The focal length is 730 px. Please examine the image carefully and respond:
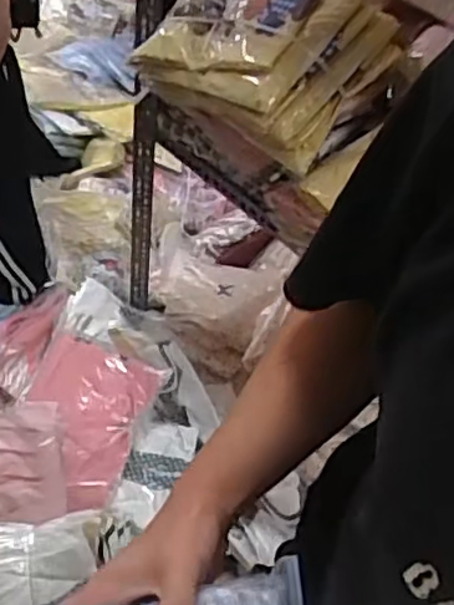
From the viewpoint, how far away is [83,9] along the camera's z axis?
2045mm

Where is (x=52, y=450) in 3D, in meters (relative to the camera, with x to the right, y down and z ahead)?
(-0.287, 0.241, 1.194)

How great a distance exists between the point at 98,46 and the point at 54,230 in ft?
2.390

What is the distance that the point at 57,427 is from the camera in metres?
1.205

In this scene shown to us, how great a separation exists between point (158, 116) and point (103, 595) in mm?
736

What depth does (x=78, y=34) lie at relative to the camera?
6.555ft

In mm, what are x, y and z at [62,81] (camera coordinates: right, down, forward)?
(-424, -571, 1835)

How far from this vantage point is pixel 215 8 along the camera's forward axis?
35.15 inches

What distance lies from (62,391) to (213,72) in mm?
628

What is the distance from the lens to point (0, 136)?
1.667 m

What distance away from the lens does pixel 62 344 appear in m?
1.287

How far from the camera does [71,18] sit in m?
2.025

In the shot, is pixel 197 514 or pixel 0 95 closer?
pixel 197 514

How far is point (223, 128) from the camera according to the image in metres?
0.928

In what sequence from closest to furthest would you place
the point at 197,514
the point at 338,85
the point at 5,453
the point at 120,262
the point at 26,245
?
1. the point at 197,514
2. the point at 338,85
3. the point at 5,453
4. the point at 26,245
5. the point at 120,262

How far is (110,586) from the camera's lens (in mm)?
469

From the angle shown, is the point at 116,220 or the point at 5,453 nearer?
the point at 5,453

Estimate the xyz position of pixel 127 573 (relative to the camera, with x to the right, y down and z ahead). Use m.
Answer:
(-0.064, 0.172, 0.473)

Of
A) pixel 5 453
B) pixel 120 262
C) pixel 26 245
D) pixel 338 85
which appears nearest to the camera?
pixel 338 85

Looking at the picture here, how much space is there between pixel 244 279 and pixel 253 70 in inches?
26.44

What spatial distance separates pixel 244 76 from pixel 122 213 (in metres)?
0.779

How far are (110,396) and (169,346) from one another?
137 millimetres
